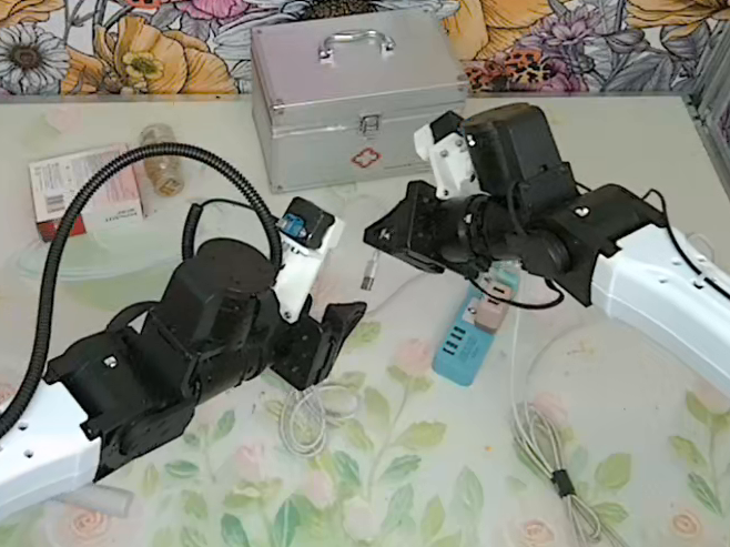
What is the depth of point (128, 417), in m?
0.534
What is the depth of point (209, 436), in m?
0.915
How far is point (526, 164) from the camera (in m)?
0.646
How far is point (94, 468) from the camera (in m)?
0.539
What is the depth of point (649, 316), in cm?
55.8
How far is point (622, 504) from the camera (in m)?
0.865
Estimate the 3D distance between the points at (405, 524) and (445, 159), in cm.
37.7
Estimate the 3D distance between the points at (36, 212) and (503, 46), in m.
0.686
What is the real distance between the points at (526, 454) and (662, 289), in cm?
41.2
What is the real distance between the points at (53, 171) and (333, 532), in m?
0.563
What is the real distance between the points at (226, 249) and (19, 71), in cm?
76.5
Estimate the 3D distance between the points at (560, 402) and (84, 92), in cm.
78.9
